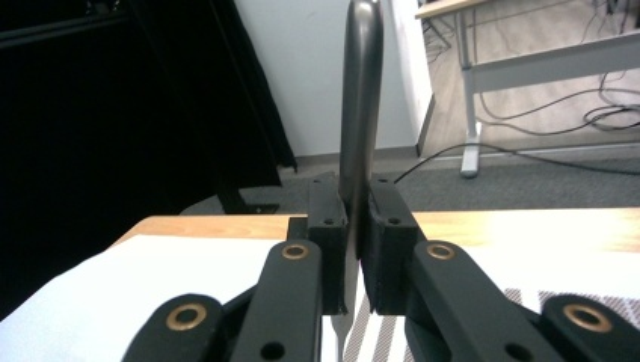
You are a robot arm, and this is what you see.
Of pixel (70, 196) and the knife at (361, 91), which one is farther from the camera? Pixel (70, 196), I'd say.
